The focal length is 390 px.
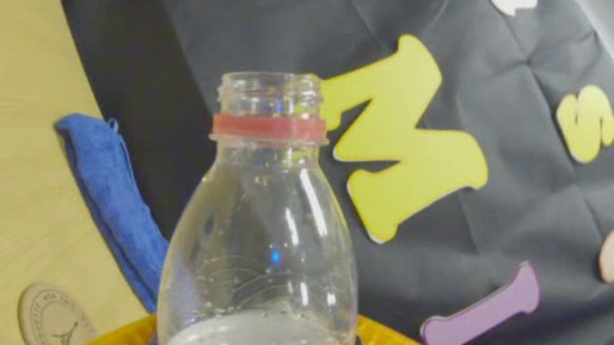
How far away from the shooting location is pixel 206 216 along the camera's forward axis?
106 mm

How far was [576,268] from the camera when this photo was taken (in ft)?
2.629

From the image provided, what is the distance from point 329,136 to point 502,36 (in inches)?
23.40

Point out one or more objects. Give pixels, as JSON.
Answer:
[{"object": "water bottle", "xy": [259, 282]}]

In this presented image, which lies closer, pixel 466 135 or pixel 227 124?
pixel 227 124

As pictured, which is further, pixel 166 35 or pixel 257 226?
pixel 166 35

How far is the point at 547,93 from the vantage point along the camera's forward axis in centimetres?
87.3

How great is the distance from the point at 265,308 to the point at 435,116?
2.485 ft

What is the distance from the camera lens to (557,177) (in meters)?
0.846

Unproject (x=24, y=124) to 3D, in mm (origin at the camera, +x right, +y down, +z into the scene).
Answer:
(-314, -57, 338)

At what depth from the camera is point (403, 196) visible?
2.445ft

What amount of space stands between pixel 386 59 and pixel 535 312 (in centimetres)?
77.1

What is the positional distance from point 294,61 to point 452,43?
39.5 centimetres

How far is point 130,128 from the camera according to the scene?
2.160ft

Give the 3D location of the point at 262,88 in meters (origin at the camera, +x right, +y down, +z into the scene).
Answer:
(-0.012, -0.026, 0.102)

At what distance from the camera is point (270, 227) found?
0.103 m

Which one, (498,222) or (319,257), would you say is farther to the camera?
(498,222)

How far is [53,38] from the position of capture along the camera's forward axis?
0.519 meters
